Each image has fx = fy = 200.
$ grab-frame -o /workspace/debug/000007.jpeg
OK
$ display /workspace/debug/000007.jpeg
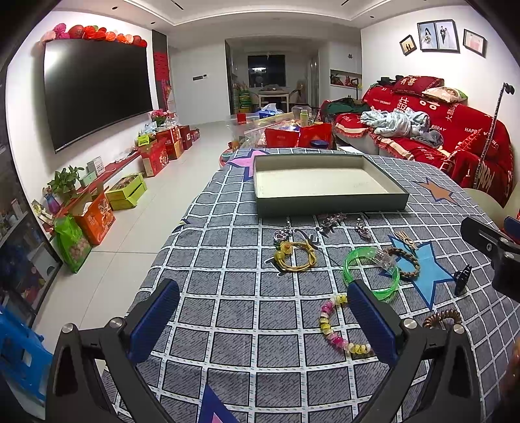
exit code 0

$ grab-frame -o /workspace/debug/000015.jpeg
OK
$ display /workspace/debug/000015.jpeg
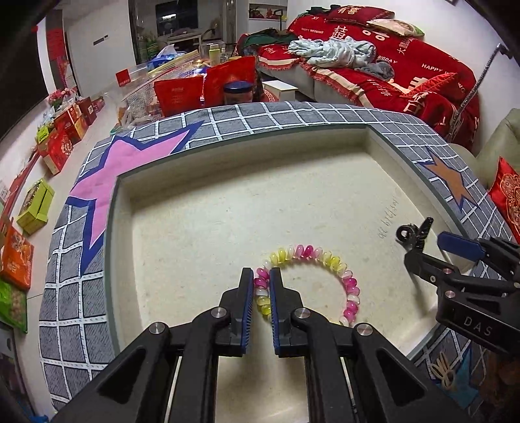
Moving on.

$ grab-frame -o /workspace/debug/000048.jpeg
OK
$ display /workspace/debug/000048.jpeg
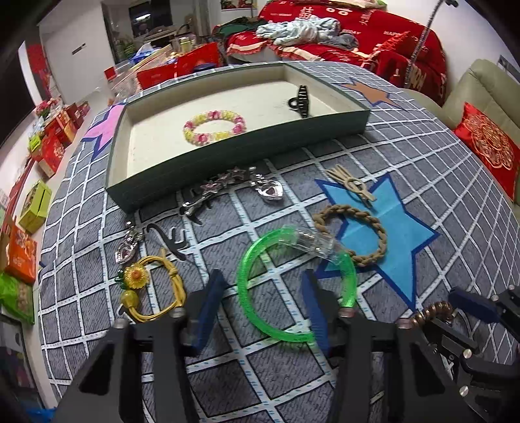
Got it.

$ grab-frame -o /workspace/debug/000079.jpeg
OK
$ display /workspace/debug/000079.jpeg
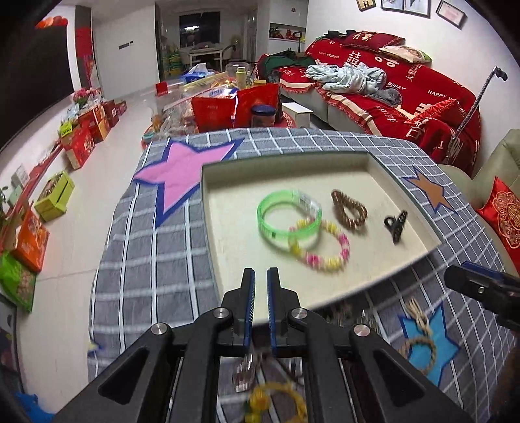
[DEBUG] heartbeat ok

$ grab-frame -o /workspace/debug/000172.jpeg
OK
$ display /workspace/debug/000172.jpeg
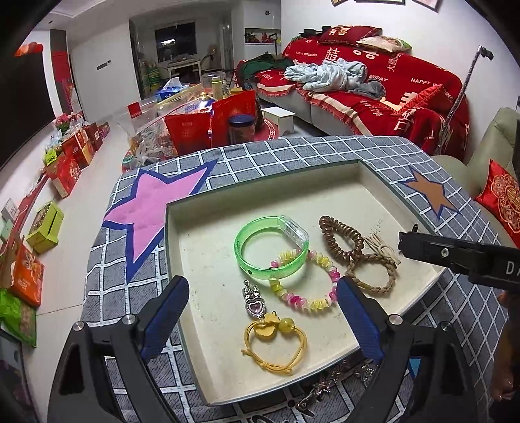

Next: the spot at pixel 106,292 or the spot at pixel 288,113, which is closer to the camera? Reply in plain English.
The spot at pixel 106,292, it seems.

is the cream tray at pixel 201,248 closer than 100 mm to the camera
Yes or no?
no

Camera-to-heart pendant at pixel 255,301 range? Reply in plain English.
Maybe 171 mm.

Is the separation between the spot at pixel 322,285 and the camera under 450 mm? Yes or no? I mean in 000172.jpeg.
yes

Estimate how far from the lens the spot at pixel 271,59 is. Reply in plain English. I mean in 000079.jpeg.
Roughly 2020 mm.

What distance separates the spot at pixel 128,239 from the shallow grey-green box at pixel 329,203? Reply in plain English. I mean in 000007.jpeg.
It comes to 1331 mm.

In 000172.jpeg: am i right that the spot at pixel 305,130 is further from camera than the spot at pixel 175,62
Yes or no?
no

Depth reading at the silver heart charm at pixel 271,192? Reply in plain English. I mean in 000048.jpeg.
That's 160 mm.

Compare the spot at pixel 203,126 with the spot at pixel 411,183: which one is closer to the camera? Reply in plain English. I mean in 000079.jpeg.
Closer: the spot at pixel 411,183

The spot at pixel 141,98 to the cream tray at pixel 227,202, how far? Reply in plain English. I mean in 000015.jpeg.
Roughly 602 mm in a straight line.

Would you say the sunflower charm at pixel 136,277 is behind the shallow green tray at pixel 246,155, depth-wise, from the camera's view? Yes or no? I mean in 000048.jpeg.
no

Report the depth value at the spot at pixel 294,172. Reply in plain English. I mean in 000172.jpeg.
Close to 257 mm.

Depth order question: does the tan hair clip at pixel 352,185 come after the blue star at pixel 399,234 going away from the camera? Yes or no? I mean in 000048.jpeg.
yes

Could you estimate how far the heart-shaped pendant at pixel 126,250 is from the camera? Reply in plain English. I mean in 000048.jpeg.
Depth: 133 mm.

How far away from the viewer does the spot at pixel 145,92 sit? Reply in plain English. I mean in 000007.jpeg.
Roughly 2048 mm.

